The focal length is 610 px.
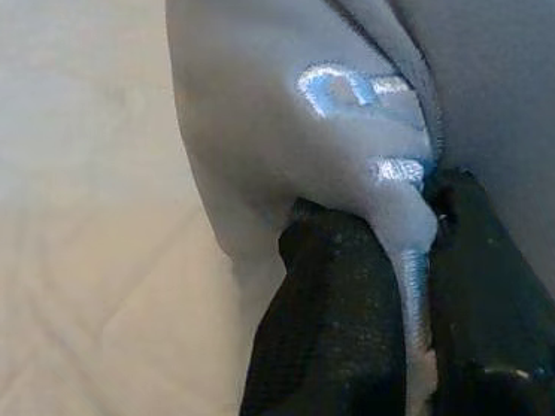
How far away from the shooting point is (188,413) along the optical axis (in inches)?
12.98

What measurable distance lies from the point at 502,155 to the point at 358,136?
31 millimetres

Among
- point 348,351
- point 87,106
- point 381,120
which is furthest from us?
point 87,106

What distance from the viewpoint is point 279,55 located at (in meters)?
0.094

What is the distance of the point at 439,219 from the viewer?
0.076 metres

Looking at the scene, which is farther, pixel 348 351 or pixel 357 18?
pixel 357 18

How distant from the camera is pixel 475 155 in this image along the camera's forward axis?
0.097 meters

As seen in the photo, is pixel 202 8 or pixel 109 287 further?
pixel 109 287

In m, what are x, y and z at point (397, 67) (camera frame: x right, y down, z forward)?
(0.019, -0.022, 0.093)

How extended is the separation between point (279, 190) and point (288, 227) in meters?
0.013

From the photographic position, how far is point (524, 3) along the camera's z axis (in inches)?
3.71

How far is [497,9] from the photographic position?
3.72 inches

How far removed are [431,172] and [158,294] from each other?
0.293 meters

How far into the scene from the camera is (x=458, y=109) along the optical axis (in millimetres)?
96

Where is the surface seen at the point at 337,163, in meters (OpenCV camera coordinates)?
(0.008, -0.006, 0.080)

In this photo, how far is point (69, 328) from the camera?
1.144 feet

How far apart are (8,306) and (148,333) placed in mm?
79

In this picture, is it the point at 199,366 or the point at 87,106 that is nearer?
the point at 199,366

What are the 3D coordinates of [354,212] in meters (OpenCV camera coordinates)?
(0.010, 0.001, 0.077)

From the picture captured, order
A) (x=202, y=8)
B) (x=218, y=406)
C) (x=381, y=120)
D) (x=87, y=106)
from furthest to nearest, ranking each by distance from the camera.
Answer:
(x=87, y=106) > (x=218, y=406) > (x=202, y=8) > (x=381, y=120)

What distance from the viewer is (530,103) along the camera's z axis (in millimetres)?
95

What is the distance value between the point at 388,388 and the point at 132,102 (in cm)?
45.3
